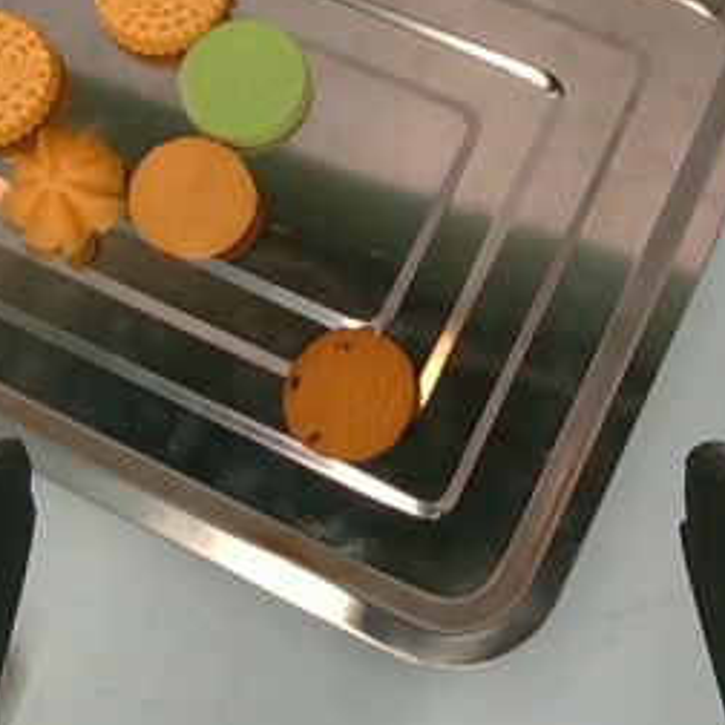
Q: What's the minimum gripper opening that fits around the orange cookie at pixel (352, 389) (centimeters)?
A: around 4.2 centimeters
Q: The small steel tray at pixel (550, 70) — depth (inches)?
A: around 15.2 inches
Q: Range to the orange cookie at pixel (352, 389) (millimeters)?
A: around 360 millimeters
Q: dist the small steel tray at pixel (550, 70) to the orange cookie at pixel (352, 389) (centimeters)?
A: around 13.0 centimeters
